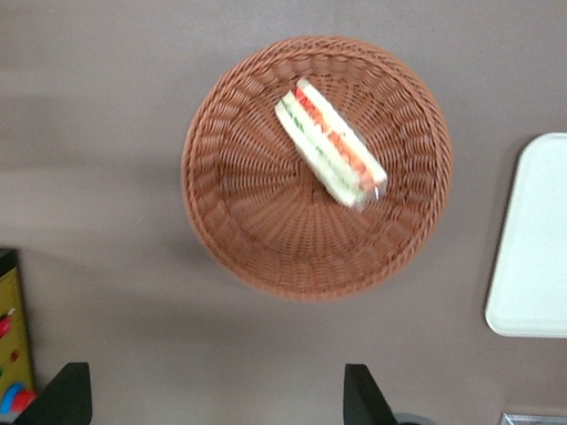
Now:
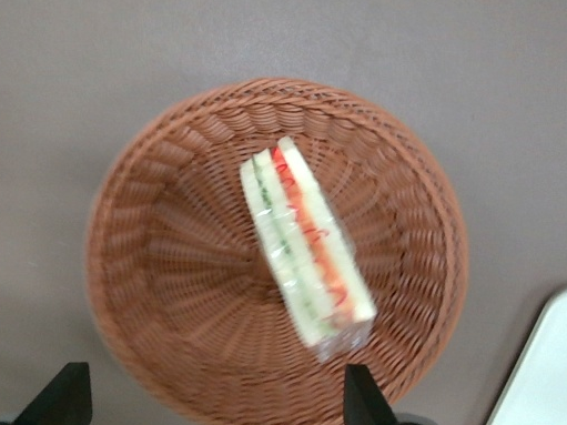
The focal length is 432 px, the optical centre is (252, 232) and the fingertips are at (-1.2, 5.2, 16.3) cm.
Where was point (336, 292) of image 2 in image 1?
[359, 168]
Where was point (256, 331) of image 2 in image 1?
[311, 226]
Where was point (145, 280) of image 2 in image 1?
[225, 207]
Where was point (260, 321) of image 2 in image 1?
[312, 218]
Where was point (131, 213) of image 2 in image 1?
[207, 160]
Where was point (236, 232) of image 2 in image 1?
[281, 156]
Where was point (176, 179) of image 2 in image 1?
[231, 129]
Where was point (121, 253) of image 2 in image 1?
[206, 190]
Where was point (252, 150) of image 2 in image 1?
[279, 95]
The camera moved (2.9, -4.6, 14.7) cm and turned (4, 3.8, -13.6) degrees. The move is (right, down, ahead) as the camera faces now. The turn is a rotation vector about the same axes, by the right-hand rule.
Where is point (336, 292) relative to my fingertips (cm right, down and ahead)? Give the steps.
In image 1: (359, 168)
Lens distortion: small
Without the rotation = (359, 168) rotated by (-4, -3.8, 13.6) degrees = (337, 222)
Disparity in y = 222 - 292 = -70 px
Pixels from centre = 222 - 232 = -10 px
Depth = (focal length × move down - pixels from centre × move ahead) / disparity = (432 × (-4.6) - (-10) × 14.7) / (-70) = (-1987.2 - (-147)) / (-70) = -1840.2 / (-70) = 26.3 cm
Right of the camera = (x - centre x) × depth / focal length = (336 - 252) × 26.3 / 432 = 5.1 cm
Down from the camera = (y - centre y) × depth / focal length = (292 - 232) × 26.3 / 432 = 3.7 cm
From the fingertips = (right, down, depth) - fingertips = (5.1, 3.7, 26.3) - (-1.2, 5.2, 16.3) = (6.3, -1.5, 10.0) cm
Is that point where the fingertips would close? no
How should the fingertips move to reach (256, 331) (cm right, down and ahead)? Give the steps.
In image 1: (311, 226)
Lens distortion: small
Without the rotation = (311, 226) rotated by (-4, -3.8, 13.6) degrees = (279, 266)
Disparity in y = 266 - 331 = -65 px
Pixels from centre = 266 - 232 = 34 px
Depth = (focal length × move down - pixels from centre × move ahead) / disparity = (432 × (-4.6) - 34 × 14.7) / (-65) = (-1987.2 - 499.8) / (-65) = -2487 / (-65) = 38.3 cm
Right of the camera = (x - centre x) × depth / focal length = (256 - 252) × 38.3 / 432 = 0.4 cm
Down from the camera = (y - centre y) × depth / focal length = (331 - 232) × 38.3 / 432 = 8.8 cm
From the fingertips = (right, down, depth) - fingertips = (0.4, 8.8, 38.3) - (-1.2, 5.2, 16.3) = (1.6, 3.6, 22.0) cm
Is that point where the fingertips would close? no
